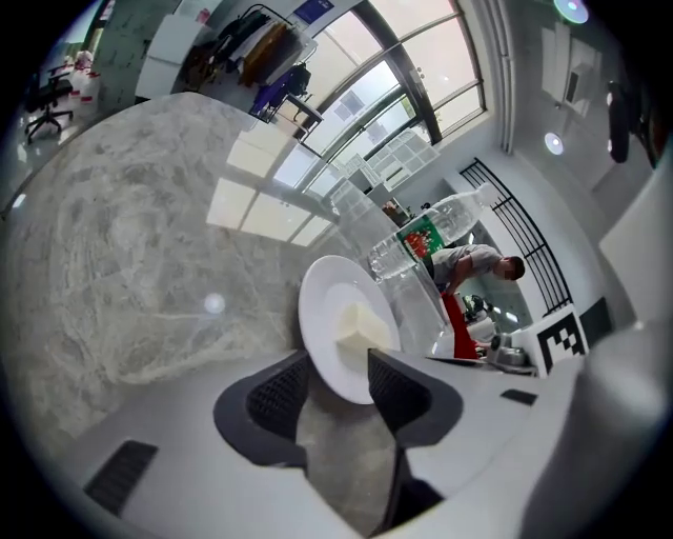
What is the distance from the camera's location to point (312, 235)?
19.3 centimetres

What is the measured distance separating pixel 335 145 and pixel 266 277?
3613 mm

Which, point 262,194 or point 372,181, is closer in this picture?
point 262,194

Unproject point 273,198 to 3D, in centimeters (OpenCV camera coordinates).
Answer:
(-7.7, -8.5, 17.2)

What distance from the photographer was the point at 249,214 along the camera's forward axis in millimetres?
134

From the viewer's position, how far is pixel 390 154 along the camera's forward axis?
2.562 meters

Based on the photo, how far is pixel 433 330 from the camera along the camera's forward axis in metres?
0.384

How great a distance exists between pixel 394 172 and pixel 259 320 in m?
3.228

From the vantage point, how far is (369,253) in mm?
283

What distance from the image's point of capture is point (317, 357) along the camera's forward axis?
10.6 cm

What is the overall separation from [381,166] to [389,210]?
923mm

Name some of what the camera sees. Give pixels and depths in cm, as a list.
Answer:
- plate (338, 315): 15.3 cm

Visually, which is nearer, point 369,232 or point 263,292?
point 263,292

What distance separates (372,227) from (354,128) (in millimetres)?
3364

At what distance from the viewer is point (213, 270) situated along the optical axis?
0.291ft

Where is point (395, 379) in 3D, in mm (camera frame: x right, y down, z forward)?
(31, 60, 74)

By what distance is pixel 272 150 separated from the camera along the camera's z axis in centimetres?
23.4

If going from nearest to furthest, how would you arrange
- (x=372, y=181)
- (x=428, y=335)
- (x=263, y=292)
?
(x=263, y=292) → (x=428, y=335) → (x=372, y=181)
